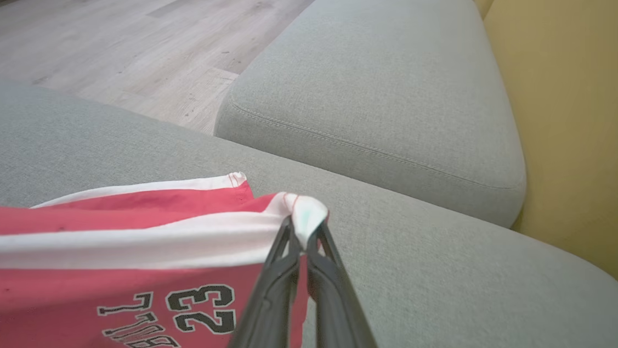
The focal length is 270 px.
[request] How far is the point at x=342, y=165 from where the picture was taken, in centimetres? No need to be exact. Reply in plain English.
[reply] The picture puts the point at x=342, y=165 at a depth of 45 centimeters.
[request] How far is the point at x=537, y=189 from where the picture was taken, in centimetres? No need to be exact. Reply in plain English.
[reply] The picture puts the point at x=537, y=189 at a depth of 46 centimeters.
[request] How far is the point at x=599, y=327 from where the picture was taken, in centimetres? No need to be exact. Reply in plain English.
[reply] The picture puts the point at x=599, y=327 at a depth of 25 centimeters.
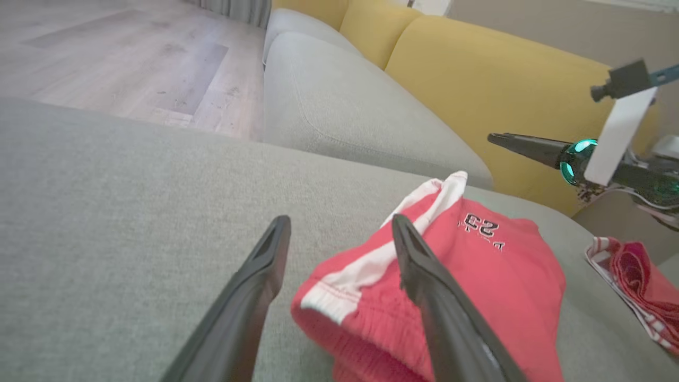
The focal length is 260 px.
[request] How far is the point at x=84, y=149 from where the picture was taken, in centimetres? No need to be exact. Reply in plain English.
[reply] The picture puts the point at x=84, y=149 at a depth of 20 centimeters.
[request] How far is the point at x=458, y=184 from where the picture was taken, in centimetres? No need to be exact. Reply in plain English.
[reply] The picture puts the point at x=458, y=184 at a depth of 31 centimeters.
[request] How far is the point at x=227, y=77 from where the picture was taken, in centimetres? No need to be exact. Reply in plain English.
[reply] The picture puts the point at x=227, y=77 at a depth of 142 centimeters.
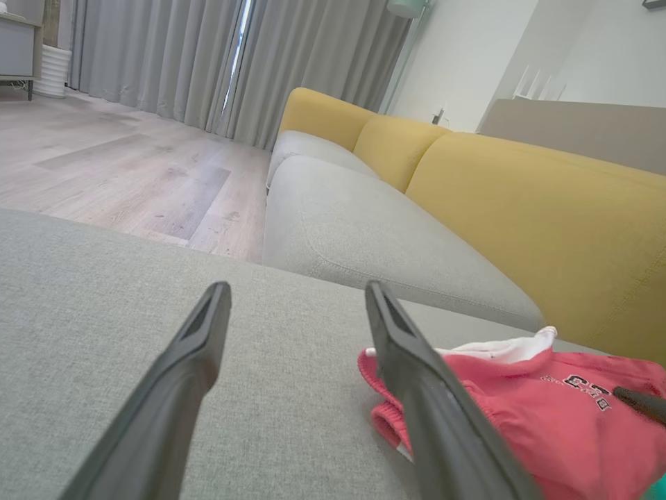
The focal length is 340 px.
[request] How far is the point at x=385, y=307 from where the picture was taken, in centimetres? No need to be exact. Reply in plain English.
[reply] The picture puts the point at x=385, y=307 at a depth of 9 centimeters.
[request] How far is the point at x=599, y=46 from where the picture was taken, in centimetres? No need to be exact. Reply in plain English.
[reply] The picture puts the point at x=599, y=46 at a depth of 162 centimeters.
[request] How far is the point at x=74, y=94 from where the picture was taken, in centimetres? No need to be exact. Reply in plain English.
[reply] The picture puts the point at x=74, y=94 at a depth of 277 centimeters.
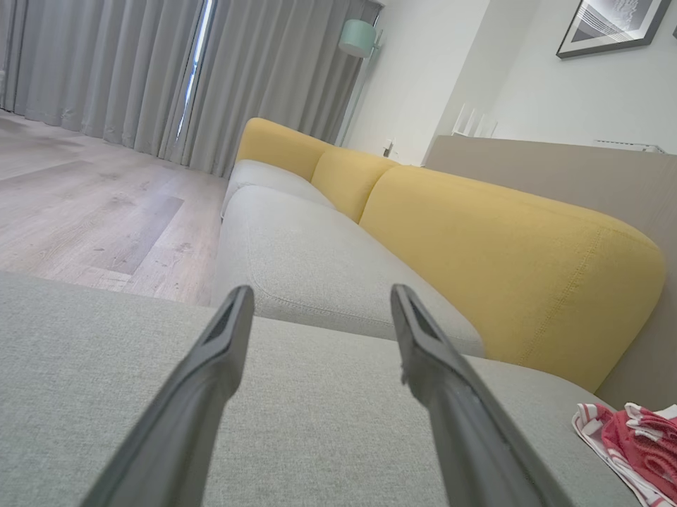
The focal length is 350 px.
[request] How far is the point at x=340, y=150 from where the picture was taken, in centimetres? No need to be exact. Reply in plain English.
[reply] The picture puts the point at x=340, y=150 at a depth of 242 centimeters.
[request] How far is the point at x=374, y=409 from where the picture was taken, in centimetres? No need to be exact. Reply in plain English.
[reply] The picture puts the point at x=374, y=409 at a depth of 31 centimeters.
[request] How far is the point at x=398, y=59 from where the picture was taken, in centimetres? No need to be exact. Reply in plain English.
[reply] The picture puts the point at x=398, y=59 at a depth of 267 centimeters.
